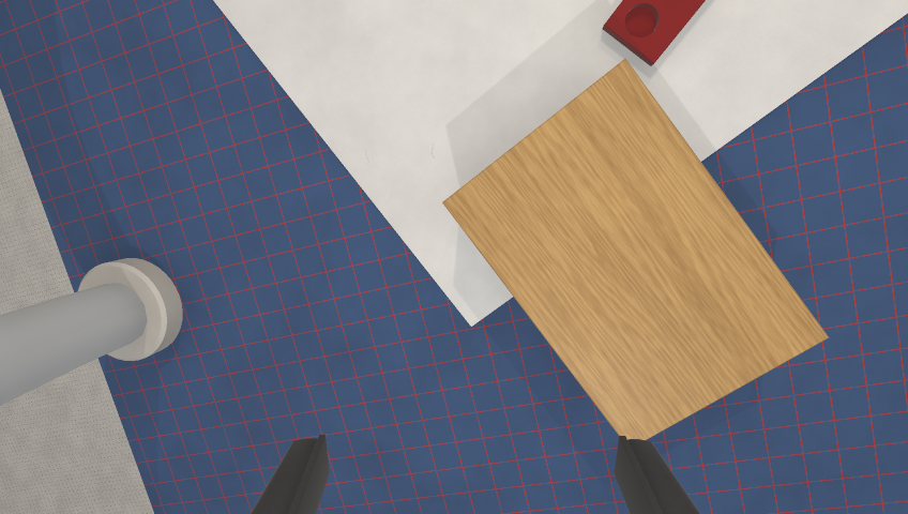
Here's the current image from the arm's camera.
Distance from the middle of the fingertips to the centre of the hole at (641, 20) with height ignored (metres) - 0.172 m
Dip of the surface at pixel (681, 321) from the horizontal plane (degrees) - 0 degrees
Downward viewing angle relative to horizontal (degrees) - 76 degrees
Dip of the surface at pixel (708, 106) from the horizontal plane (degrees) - 0 degrees
